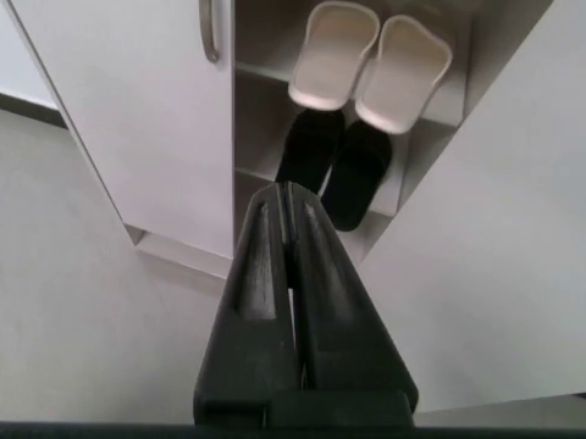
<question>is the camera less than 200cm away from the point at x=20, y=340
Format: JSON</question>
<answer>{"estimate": true}</answer>
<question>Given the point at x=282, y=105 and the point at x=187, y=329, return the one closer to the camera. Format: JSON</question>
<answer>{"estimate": "point at x=282, y=105"}</answer>
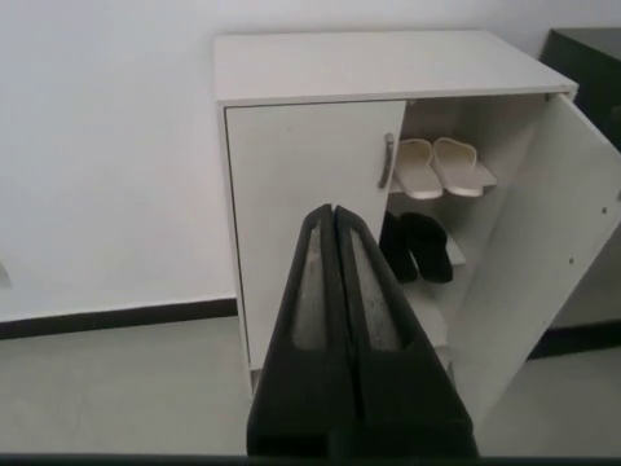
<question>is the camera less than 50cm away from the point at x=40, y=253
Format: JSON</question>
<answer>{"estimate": false}</answer>
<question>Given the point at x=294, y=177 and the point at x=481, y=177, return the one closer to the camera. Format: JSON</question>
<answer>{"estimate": "point at x=294, y=177"}</answer>
